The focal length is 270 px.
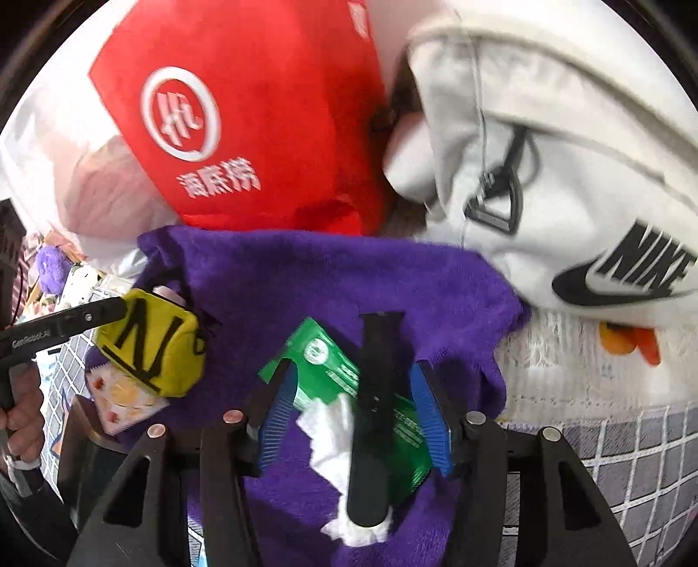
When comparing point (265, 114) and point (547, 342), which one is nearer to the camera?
point (265, 114)

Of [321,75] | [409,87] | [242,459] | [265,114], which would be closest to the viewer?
[242,459]

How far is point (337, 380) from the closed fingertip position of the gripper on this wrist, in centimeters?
3.0

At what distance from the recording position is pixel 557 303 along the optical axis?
0.466 feet

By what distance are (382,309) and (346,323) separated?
26 mm

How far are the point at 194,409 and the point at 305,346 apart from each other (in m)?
0.106

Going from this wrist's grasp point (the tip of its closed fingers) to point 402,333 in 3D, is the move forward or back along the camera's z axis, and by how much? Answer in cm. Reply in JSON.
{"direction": "forward", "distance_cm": 3.4}

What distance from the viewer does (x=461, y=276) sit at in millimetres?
147

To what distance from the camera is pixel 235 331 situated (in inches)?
7.90

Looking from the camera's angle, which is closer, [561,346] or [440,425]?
[440,425]

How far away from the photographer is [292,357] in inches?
6.90

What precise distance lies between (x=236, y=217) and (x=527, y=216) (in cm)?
22.1

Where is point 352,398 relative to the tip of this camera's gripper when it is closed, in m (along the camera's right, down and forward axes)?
(-0.002, 0.018, 0.007)

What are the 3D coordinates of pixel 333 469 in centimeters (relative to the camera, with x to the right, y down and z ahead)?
(-1.0, 8.5, 11.3)

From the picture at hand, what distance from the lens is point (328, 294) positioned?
19.7cm

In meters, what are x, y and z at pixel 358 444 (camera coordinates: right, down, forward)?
(0.002, 0.071, 0.116)

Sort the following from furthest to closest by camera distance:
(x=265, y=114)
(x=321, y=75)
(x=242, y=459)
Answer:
(x=265, y=114) > (x=321, y=75) > (x=242, y=459)

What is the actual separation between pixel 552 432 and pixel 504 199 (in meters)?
0.116

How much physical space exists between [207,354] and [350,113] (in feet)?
0.683

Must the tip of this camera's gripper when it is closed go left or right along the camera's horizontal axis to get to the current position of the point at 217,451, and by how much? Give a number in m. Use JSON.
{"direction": "left", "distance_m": 0.038}

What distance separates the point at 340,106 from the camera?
128mm

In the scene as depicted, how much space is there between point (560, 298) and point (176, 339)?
0.866ft

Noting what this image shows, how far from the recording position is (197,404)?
17.0 cm

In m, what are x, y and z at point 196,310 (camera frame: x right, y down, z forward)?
(-0.150, 0.013, 0.222)

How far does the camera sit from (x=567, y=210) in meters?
0.101

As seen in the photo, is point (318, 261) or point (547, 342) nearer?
point (547, 342)

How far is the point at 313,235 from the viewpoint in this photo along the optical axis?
0.194m
